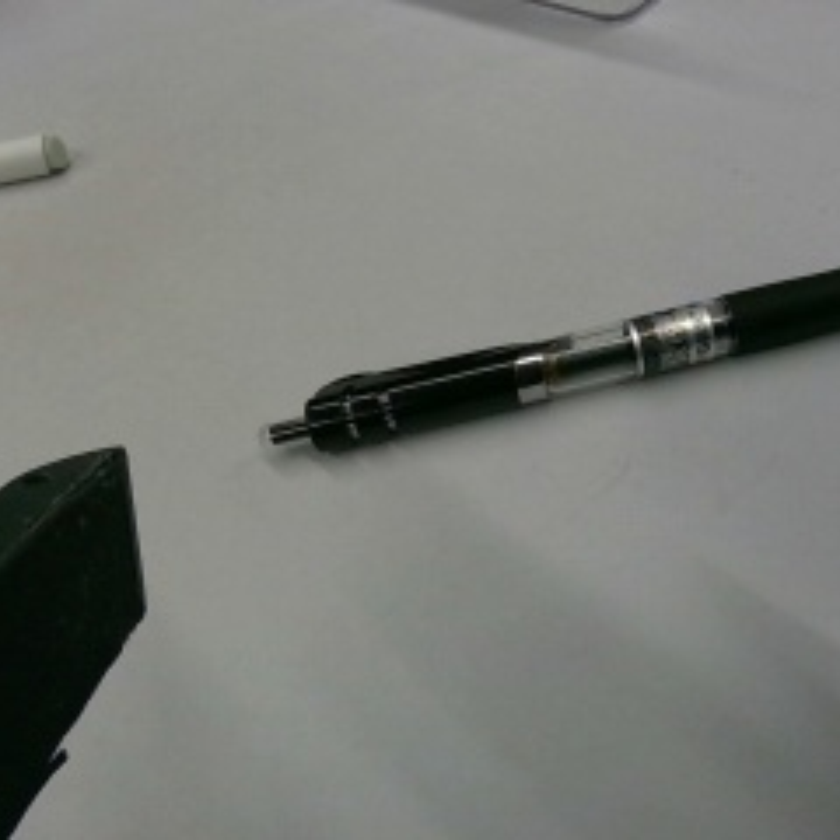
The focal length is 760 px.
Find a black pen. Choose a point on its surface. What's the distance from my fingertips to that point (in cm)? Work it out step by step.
Where the fingertips would meet: at (493, 464), depth ≈ 11.2 cm
Black pen: at (638, 344), depth ≈ 14.9 cm
Ahead = object depth - fingertip depth = 14.9 - 11.2 = 3.7 cm
Right of the fingertips ≈ 3.1 cm
Down from the fingertips ≈ -2.1 cm
Distance = √(ahead² + right² + down²) = √(3.7² + 3.1² + (-2.1)²) = 5.3 cm
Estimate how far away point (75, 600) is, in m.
0.078
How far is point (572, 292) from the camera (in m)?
0.172
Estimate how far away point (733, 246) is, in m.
0.170
